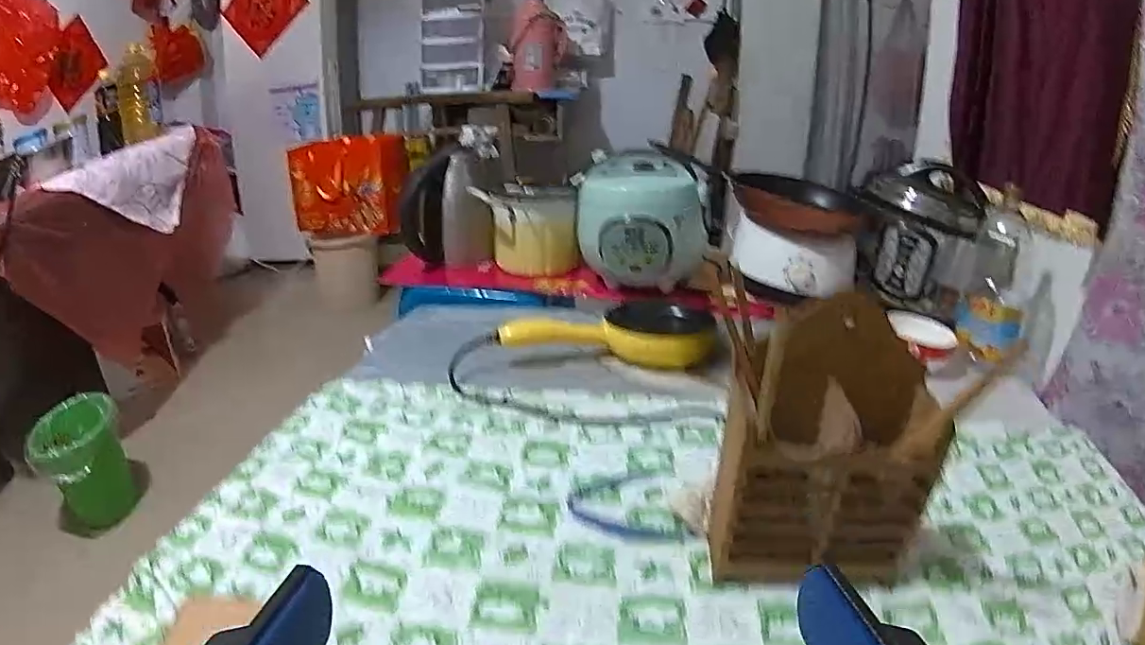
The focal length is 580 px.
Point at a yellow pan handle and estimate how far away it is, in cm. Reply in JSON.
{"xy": [524, 332], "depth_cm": 70.2}
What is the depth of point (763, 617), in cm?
35.3
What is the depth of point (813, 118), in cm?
199.6
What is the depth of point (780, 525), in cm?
35.3
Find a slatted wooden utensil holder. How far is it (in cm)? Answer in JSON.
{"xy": [792, 507], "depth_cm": 34.6}
